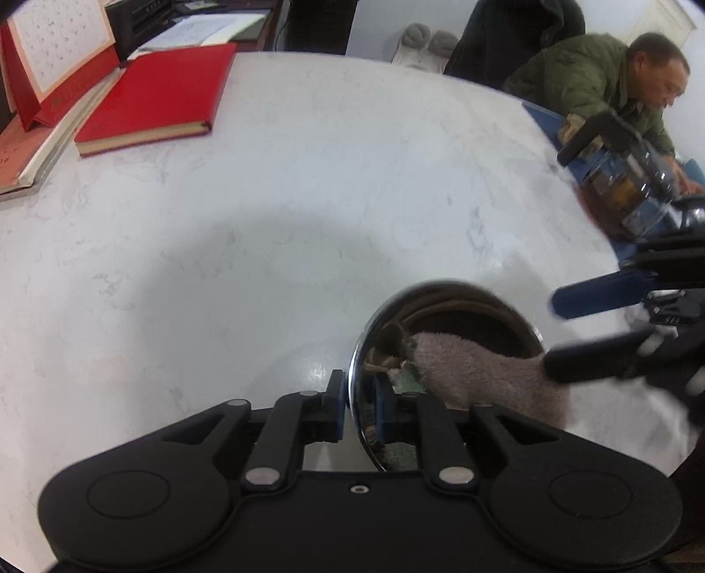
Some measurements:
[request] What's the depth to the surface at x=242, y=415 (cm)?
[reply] Its depth is about 8.8 centimeters.
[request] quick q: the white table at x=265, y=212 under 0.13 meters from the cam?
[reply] no
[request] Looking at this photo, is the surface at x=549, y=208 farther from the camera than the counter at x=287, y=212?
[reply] yes
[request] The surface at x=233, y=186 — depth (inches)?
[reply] About 10.7 inches from the camera.
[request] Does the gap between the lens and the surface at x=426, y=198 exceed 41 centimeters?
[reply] no
